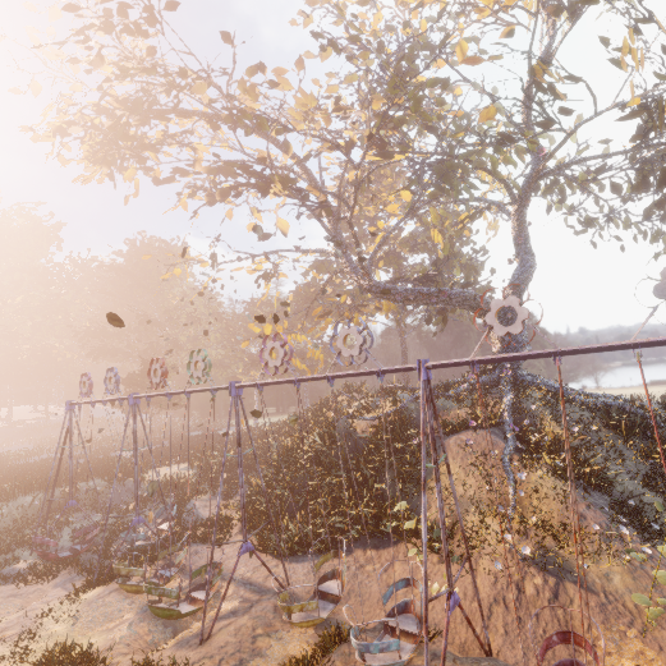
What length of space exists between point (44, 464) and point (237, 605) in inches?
1175

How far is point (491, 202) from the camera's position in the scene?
24014 mm

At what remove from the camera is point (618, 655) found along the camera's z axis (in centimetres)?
893

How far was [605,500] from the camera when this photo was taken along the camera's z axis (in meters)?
13.0

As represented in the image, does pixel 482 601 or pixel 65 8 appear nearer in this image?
pixel 482 601

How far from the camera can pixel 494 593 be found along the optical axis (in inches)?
421

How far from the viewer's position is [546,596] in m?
10.3

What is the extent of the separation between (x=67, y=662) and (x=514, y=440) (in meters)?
15.1

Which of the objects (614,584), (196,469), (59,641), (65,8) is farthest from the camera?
(196,469)

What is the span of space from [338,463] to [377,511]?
307 centimetres

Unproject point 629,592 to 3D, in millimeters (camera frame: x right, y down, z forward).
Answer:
(7332, 6397, 10054)

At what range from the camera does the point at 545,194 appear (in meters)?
29.3

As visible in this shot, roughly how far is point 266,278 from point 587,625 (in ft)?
81.1

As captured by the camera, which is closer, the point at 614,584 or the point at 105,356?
the point at 614,584

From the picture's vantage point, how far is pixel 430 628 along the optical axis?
10402 millimetres

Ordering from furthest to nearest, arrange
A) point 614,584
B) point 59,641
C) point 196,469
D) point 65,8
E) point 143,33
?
point 196,469, point 143,33, point 65,8, point 59,641, point 614,584

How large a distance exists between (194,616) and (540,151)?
2490 cm

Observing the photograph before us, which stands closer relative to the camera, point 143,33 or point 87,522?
point 143,33

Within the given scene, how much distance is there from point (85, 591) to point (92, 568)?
2.90 metres

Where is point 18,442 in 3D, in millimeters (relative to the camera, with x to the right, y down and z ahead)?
(-47155, 16473, 62606)

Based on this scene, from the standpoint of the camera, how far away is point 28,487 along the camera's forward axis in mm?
24471

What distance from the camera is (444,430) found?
17.3m

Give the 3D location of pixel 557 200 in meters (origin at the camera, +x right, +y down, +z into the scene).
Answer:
(17.66, -10.43, 31.56)
